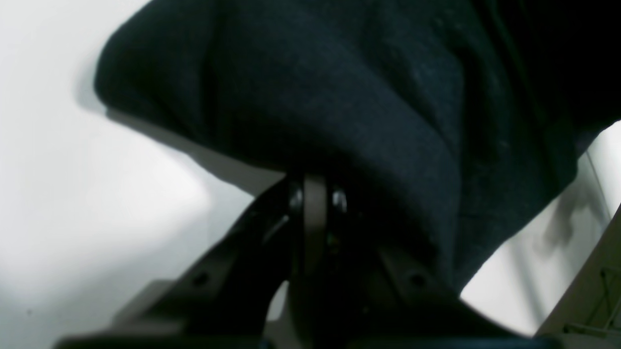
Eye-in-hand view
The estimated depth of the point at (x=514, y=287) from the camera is 19 cm.
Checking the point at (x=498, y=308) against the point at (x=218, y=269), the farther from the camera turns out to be the point at (x=498, y=308).
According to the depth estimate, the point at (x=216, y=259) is 7 cm from the camera.
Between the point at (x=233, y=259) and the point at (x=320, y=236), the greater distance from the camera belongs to the point at (x=320, y=236).
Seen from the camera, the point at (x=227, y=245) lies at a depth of 7 cm.
